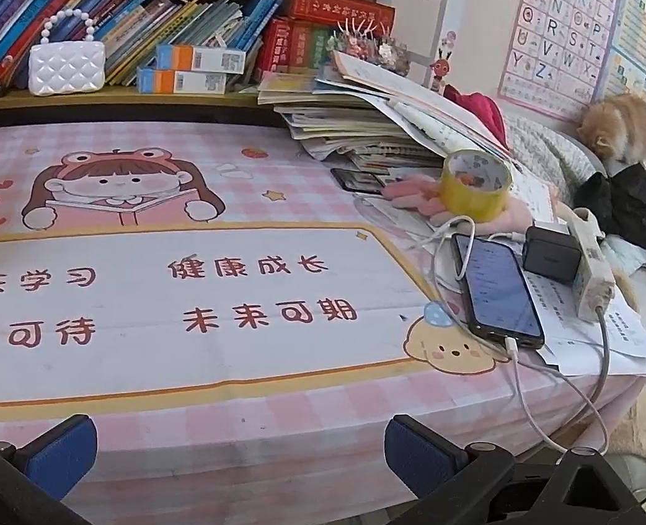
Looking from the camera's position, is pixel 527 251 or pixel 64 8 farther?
pixel 64 8

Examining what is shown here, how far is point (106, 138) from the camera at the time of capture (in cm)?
58.4

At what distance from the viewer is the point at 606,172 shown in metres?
1.290

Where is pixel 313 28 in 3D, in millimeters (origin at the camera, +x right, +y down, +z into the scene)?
(-2, -456, 825)

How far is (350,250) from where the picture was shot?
0.448m

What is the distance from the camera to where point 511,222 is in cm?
52.0

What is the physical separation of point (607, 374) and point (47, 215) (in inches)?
22.29

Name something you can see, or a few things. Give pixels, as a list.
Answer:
- phone cable [512,349]

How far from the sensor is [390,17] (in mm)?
826

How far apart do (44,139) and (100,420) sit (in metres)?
0.497

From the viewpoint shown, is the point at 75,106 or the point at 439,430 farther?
the point at 75,106

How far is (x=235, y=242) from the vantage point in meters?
0.414

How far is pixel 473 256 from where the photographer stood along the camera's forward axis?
46.6 centimetres

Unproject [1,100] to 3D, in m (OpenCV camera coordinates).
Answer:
(-0.487, -0.275, 0.568)

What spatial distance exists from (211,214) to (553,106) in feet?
4.440

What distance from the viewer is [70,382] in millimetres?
238

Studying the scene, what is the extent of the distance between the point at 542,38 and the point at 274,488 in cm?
144.2

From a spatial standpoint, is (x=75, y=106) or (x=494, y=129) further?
(x=494, y=129)
